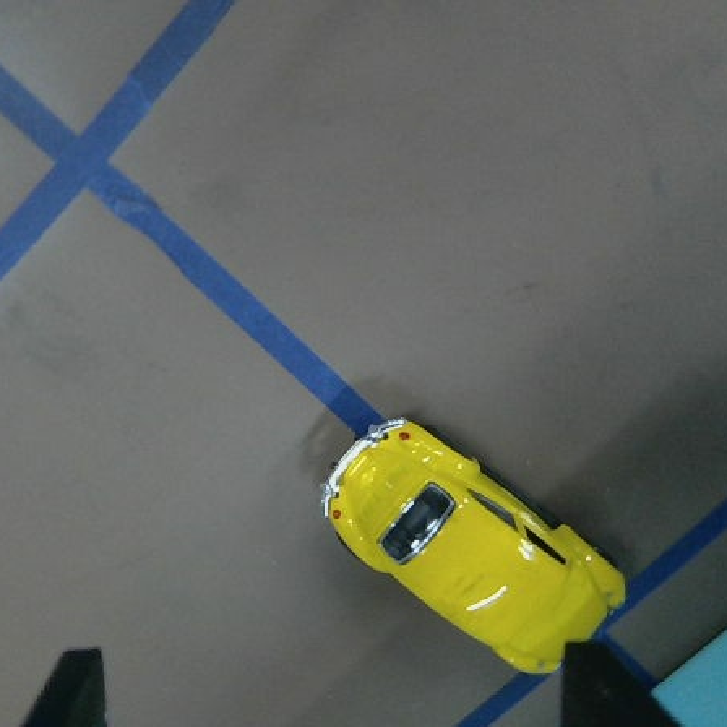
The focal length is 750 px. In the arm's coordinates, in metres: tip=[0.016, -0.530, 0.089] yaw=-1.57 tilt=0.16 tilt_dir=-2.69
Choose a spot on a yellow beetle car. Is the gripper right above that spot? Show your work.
Yellow beetle car: at (464, 560)
Where the gripper would land: (288, 490)
Offset right in the picture ~ 0.050 m
Offset up in the picture ~ -0.011 m
Picture right, in the arm's axes = (cos(yaw), sin(yaw)) = (cos(-1.57), sin(-1.57)) = (0.001, -1.000)
Picture up, in the arm's axes = (-sin(yaw), cos(yaw)) = (1.000, 0.001)
Move = offset right * picture right + offset up * picture up = 0.050 * (0.001, -1.000) + (-0.011) * (1.000, 0.001) = (-0.011, -0.050) m
New position = tip + move = (0.016, -0.530) + (-0.011, -0.050) = (0.005, -0.580) m
Length of the move = sqrt((-0.011)**2 + (-0.050)**2) = 0.051 m
Lined up (within 0.02 m)? 0.051 >= 0.02, so no
